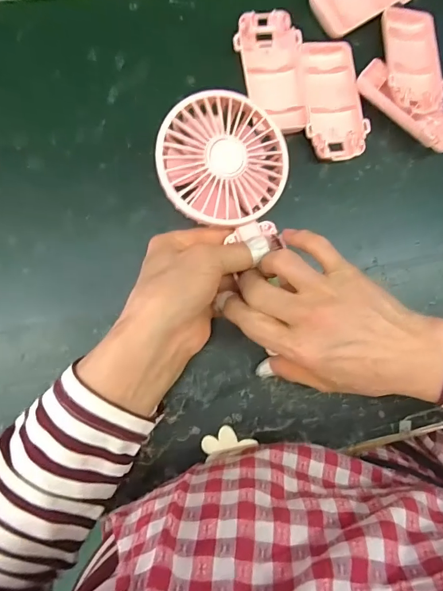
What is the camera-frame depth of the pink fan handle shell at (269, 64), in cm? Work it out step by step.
Edges: (277, 9), (284, 134)
Physical span across the line of sight ≈ 10.1 cm
Span in the image = √((284 − 277)² + (134 − 9)²) = 125 px
Focal length ≈ 400 px
Depth = focal length × physical span ÷ span in the image = 400 × 10.1 ÷ 125 = 32.3 cm
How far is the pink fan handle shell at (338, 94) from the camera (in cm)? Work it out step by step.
Edges: (328, 42), (341, 161)
Physical span across the line of sight ≈ 9.9 cm
Span in the image = √((341 − 328)² + (161 − 42)²) = 120 px
Depth = focal length × physical span ÷ span in the image = 400 × 9.9 ÷ 120 = 33.0 cm
